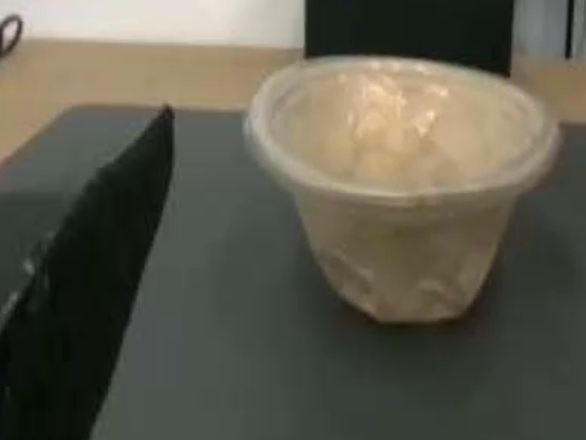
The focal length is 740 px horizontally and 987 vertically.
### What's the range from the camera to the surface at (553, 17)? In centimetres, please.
About 281.1 cm

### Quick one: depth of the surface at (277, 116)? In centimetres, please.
About 37.8 cm

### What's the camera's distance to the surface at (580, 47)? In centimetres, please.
About 276.5 cm

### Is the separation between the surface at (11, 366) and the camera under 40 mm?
No

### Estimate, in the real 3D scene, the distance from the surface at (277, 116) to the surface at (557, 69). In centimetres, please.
About 48.6 cm

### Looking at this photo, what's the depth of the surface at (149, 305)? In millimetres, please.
About 375 mm

